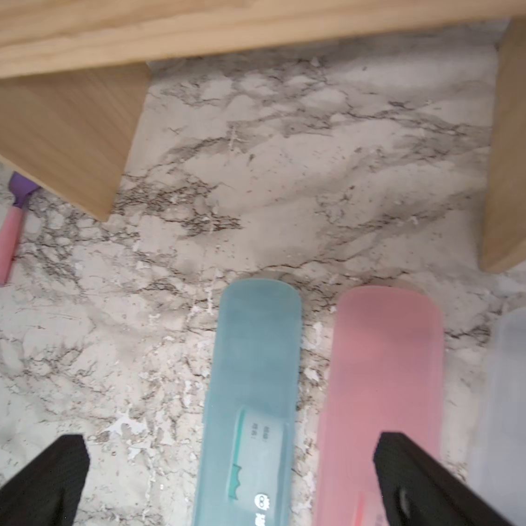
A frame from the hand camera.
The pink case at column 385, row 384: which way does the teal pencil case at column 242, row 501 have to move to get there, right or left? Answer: Right
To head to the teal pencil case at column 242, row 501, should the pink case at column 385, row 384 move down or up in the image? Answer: Down
